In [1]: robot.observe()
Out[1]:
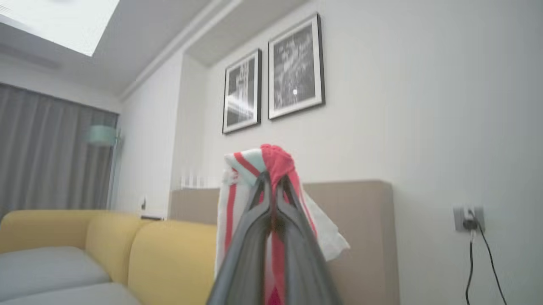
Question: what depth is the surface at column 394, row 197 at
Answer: ~715 mm

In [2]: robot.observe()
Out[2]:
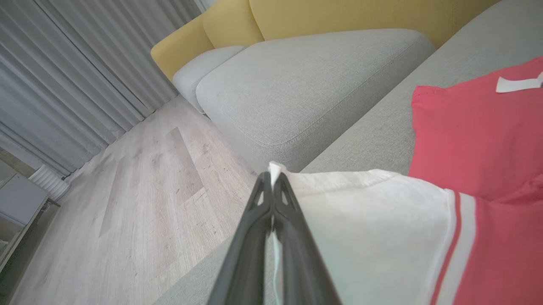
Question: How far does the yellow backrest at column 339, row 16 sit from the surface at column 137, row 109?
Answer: ~3092 mm

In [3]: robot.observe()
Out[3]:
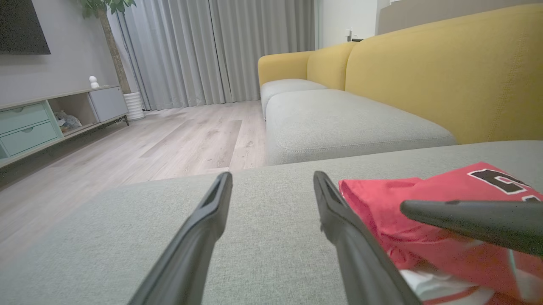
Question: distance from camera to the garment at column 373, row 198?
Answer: ~204 mm

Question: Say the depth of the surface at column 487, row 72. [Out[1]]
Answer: ~598 mm

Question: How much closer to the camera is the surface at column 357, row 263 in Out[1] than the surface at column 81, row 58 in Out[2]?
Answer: 1779 mm

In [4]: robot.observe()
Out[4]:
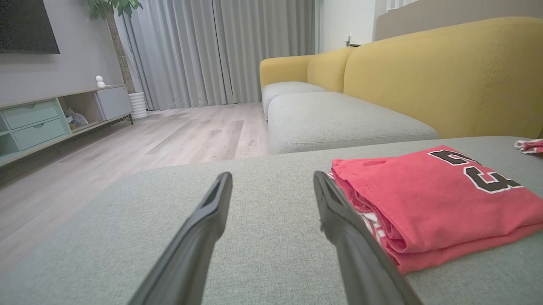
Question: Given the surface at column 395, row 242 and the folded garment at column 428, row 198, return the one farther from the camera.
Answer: the folded garment at column 428, row 198

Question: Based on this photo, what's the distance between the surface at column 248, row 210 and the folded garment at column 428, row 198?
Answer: ~212 mm

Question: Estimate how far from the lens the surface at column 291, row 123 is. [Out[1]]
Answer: ~1029 mm

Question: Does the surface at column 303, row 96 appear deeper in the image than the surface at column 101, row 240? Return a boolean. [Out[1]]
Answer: false

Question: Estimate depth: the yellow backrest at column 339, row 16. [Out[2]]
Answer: ~779 mm

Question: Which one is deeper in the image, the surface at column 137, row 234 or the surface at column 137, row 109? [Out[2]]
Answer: the surface at column 137, row 109

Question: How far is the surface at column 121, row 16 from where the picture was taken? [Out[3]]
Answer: ~2939 mm

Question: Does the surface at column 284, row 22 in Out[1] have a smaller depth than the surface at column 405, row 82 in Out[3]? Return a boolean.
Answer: false

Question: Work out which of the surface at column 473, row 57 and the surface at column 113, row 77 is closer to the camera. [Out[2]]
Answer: the surface at column 473, row 57

